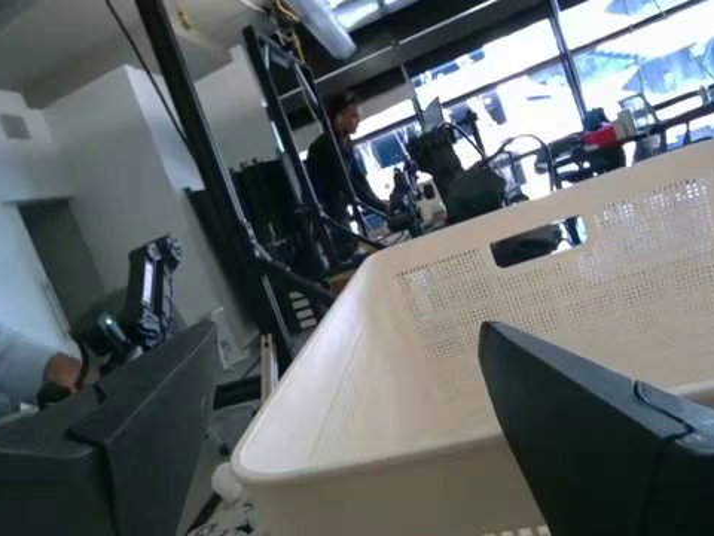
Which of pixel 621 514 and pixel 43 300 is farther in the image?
pixel 43 300

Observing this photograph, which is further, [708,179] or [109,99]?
[109,99]

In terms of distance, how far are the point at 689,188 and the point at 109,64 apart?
430.2 cm

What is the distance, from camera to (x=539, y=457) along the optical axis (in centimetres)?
8.8

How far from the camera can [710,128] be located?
3309 mm

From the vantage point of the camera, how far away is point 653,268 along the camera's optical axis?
345 millimetres

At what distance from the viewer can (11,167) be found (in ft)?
11.435

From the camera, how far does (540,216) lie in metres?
0.350

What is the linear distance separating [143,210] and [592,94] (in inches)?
145.78

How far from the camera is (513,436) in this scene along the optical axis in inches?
3.77

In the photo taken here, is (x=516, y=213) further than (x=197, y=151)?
No

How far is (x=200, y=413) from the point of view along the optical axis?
0.294 feet

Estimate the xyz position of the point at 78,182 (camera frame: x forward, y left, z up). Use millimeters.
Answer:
(3855, 2338, 718)

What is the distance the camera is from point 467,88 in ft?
13.662

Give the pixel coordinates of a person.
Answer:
(341, 142)

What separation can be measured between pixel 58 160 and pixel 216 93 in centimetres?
148.8

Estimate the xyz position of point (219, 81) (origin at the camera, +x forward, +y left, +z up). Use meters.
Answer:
(3.787, 1.105, 1.496)

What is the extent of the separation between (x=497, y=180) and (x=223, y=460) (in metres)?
0.516
